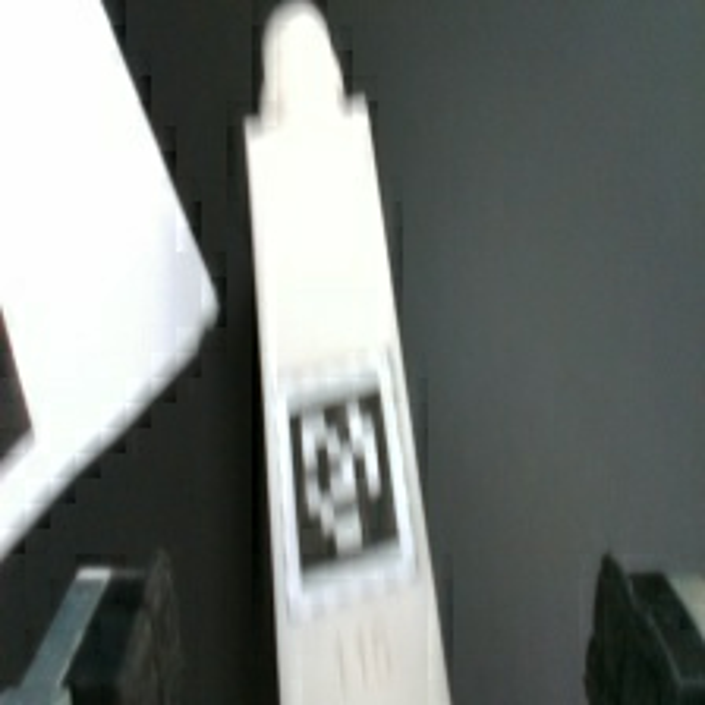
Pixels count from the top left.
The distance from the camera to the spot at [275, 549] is 0.096 metres.
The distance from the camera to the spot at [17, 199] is 0.151 metres.
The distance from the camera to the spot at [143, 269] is 0.146 metres.
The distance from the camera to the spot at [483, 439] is 0.136 metres.
